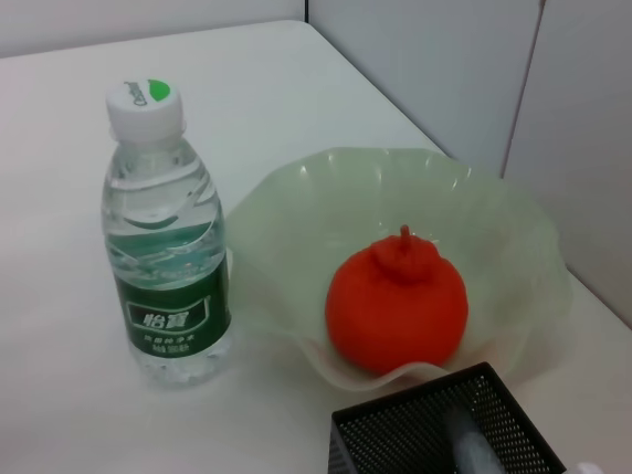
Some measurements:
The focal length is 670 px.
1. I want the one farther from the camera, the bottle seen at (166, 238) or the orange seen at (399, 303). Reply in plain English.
Looking at the bottle seen at (166, 238) and the orange seen at (399, 303), the one further back is the orange.
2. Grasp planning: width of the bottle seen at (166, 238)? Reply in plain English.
Edge to edge, the bottle seen at (166, 238) spans 0.059 m.
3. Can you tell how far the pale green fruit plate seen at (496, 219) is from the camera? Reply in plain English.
The depth at the pale green fruit plate seen at (496, 219) is 0.471 m.
